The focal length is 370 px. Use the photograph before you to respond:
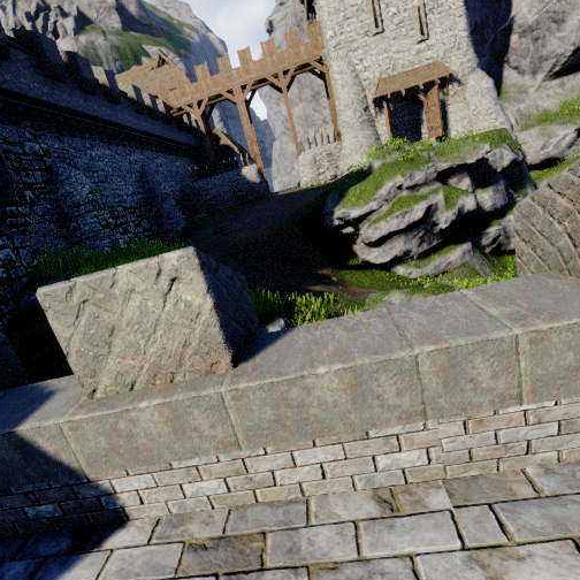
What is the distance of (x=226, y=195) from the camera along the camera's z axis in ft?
114

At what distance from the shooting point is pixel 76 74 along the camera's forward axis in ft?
67.1

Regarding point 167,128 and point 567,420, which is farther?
point 167,128

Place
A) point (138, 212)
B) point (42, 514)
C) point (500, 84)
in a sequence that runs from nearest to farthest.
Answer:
point (42, 514) < point (138, 212) < point (500, 84)

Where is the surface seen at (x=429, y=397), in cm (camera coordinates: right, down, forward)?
(92, 73, 249)

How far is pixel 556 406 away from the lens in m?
2.49

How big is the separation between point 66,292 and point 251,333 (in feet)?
5.30

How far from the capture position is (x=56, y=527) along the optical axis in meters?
3.01

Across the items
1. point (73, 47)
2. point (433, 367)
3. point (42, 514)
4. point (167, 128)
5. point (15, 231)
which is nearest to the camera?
point (433, 367)

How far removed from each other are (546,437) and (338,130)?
110 feet

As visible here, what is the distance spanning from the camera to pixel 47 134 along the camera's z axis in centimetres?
1764

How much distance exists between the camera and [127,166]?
82.5 ft

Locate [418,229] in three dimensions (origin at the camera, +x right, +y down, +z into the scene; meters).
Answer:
(6.40, -3.00, 19.36)

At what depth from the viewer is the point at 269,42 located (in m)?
32.3

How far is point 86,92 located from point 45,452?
2443 cm

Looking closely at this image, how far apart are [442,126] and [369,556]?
32839 millimetres

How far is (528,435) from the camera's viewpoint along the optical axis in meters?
2.55

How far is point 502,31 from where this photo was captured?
36167 millimetres

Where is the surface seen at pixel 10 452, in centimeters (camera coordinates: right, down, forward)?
(-228, 133, 278)

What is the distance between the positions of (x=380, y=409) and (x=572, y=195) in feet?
6.61

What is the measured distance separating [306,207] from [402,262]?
655 centimetres

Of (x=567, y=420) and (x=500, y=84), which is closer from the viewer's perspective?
(x=567, y=420)

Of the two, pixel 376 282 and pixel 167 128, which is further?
pixel 167 128
